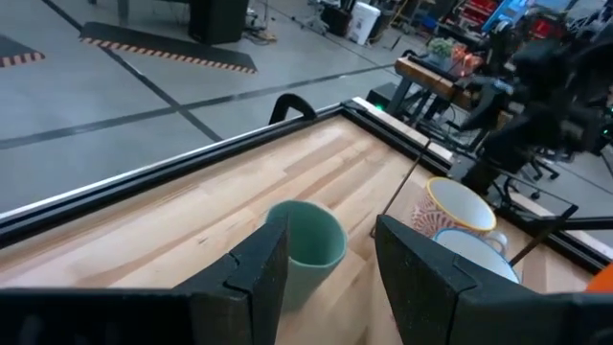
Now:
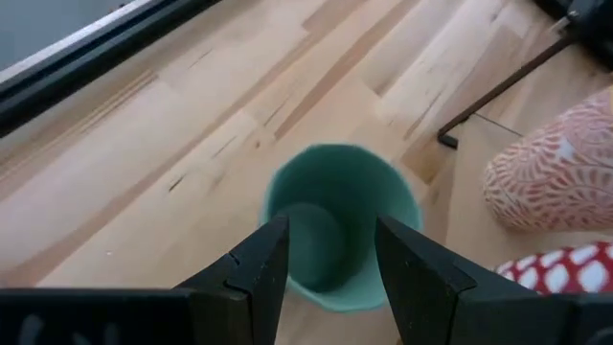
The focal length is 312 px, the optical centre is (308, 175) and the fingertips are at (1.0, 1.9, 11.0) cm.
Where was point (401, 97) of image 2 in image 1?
[346, 210]
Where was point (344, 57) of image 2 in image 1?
[308, 188]
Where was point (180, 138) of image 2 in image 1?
[208, 217]
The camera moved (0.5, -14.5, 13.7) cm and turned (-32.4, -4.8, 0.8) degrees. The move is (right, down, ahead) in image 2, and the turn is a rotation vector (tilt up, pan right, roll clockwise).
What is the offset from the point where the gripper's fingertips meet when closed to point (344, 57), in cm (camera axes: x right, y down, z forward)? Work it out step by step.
Match in image 1: (308, 188)
Lens distortion: small
With the camera's turn undone = (308, 188) rotated by (32.4, 4.8, -0.8) degrees = (336, -6)
Parallax in y = -6 − 57 = -63 px
Pixels from centre = -6 − 175 = -181 px
Depth = (focal length × move down − pixels from centre × move ahead) ÷ parallax = (312 × (-14.5) − (-181) × 13.7) ÷ (-63) = (-4524 − (-2479.7)) ÷ (-63) = -2044.3 ÷ (-63) = 32.4 cm
Right of the camera = (x − centre x) × depth ÷ focal length = (344 − 308) × 32.4 ÷ 312 = 3.7 cm
Down from the camera = (y − centre y) × depth ÷ focal length = (57 − 175) × 32.4 ÷ 312 = -12.3 cm
Offset = (right, down, depth) − fingertips = (3.7, -12.3, 32.4) − (1.0, 1.9, 11.0) = (2.7, -14.2, 21.4) cm
Would closing now pinch that exact spot? no
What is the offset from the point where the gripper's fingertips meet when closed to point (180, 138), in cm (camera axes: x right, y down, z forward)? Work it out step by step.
Match in image 1: (208, 217)
Lens distortion: small
With the camera's turn undone = (208, 217) rotated by (32.4, 4.8, -0.8) degrees = (229, 34)
Parallax in y = 34 − 138 = -104 px
Pixels from centre = 34 − 175 = -141 px
Depth = (focal length × move down − pixels from centre × move ahead) ÷ parallax = (312 × (-14.5) − (-141) × 13.7) ÷ (-104) = (-4524 − (-1931.7)) ÷ (-104) = -2592.3 ÷ (-104) = 24.9 cm
Right of the camera = (x − centre x) × depth ÷ focal length = (180 − 308) × 24.9 ÷ 312 = -10.2 cm
Down from the camera = (y − centre y) × depth ÷ focal length = (138 − 175) × 24.9 ÷ 312 = -3.0 cm
Offset = (right, down, depth) − fingertips = (-10.2, -3.0, 24.9) − (1.0, 1.9, 11.0) = (-11.2, -4.9, 13.9) cm
Would closing now pinch that exact spot? no
